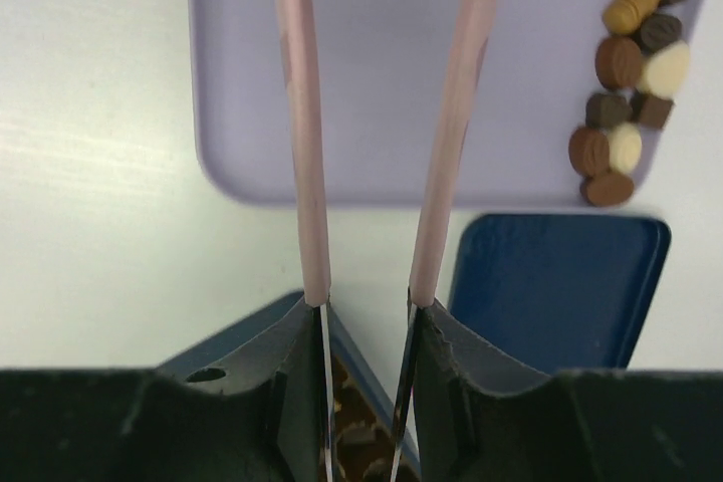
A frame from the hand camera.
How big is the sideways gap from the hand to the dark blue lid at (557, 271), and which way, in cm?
Right 14.6 centimetres.

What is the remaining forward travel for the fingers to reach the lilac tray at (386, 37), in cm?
Around 16.2 centimetres.

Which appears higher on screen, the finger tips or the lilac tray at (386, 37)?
The lilac tray at (386, 37).

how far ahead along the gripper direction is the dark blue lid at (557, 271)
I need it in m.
Around 0.115 metres.

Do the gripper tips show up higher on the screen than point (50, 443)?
Yes.

